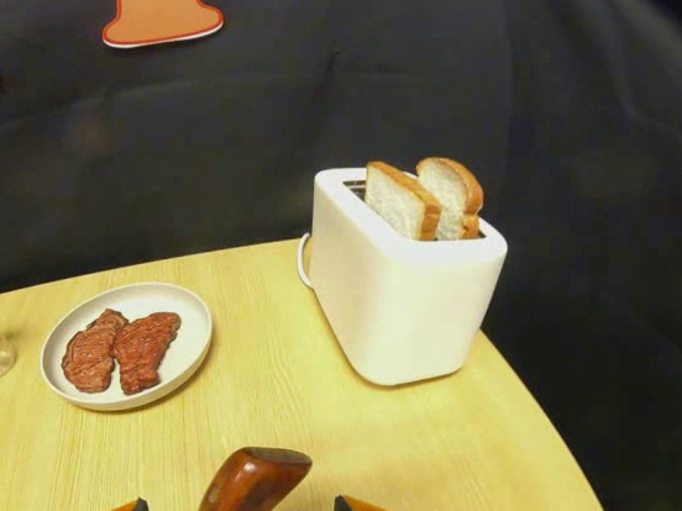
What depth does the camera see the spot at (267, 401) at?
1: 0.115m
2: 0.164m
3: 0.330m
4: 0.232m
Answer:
3
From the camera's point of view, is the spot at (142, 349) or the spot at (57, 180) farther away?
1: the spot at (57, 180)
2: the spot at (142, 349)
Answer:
1
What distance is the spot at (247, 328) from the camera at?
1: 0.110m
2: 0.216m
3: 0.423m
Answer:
3
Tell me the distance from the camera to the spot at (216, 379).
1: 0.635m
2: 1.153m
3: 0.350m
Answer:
3
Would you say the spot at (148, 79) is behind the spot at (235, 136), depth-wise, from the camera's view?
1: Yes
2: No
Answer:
2
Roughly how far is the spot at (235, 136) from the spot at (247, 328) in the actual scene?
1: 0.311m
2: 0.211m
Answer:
1
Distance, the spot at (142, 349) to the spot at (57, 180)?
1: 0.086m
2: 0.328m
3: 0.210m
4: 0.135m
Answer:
2
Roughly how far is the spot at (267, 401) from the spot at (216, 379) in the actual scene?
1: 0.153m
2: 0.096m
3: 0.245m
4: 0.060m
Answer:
4
